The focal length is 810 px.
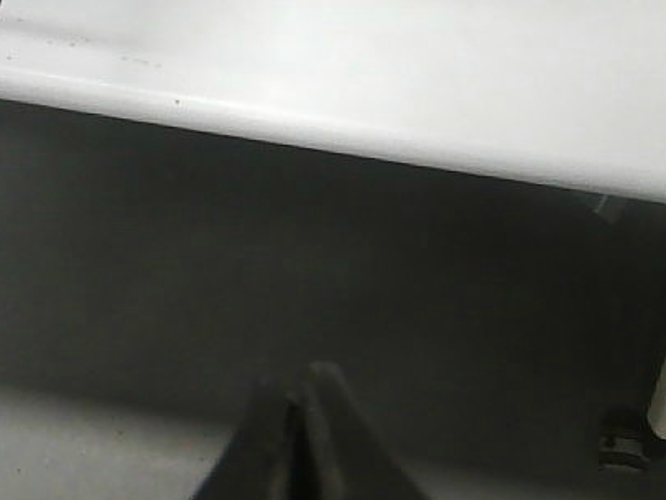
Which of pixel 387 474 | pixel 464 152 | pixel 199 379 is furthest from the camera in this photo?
pixel 199 379

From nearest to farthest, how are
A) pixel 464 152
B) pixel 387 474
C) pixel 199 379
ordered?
pixel 387 474 → pixel 464 152 → pixel 199 379

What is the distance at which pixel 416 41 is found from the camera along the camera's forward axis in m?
0.421

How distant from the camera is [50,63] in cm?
40.6

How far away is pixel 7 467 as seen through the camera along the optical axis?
1034 millimetres

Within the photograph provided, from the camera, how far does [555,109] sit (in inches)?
16.20

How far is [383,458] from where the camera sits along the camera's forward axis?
0.288ft

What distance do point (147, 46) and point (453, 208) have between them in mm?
791

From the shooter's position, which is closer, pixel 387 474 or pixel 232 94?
pixel 387 474

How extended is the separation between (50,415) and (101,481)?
0.364ft

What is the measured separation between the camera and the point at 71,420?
3.471 ft

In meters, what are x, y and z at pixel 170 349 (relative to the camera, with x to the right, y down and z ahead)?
(-0.220, 0.134, 1.093)

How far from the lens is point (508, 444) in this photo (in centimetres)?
105.4

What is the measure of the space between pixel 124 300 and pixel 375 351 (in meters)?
0.352

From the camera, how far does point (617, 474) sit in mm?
1043

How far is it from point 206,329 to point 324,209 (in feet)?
0.779

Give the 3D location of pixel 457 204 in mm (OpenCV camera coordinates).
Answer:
(177, -65, 1158)

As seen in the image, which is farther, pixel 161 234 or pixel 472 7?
pixel 161 234

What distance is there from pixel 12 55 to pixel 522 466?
2.751ft

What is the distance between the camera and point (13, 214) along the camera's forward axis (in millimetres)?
1148

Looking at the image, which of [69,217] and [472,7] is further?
[69,217]

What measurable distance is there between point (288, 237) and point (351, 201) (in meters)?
0.104

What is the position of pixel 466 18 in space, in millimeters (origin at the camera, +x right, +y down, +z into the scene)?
(70, -122, 427)
